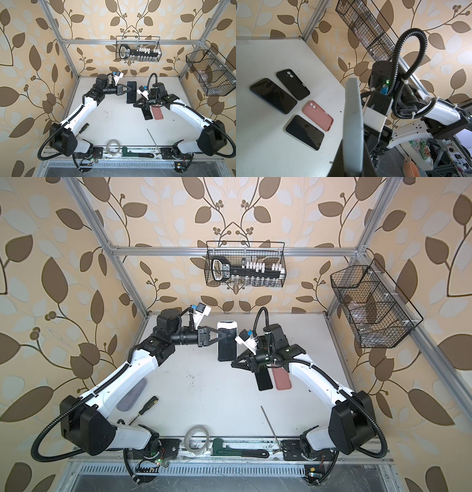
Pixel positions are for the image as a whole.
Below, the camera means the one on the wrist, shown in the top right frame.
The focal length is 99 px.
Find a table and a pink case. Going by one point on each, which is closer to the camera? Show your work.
Table: pixel (242, 138), depth ≈ 26.9 cm
Pink case: pixel (318, 115), depth ≈ 46.7 cm
Compare the depths: 26.9 < 46.7
Closer: table
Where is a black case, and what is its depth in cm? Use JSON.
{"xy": [293, 84], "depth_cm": 45.5}
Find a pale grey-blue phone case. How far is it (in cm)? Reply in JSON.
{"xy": [352, 107], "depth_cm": 6.5}
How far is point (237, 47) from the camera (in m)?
0.377
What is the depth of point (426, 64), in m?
0.588
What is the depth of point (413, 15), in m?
0.524
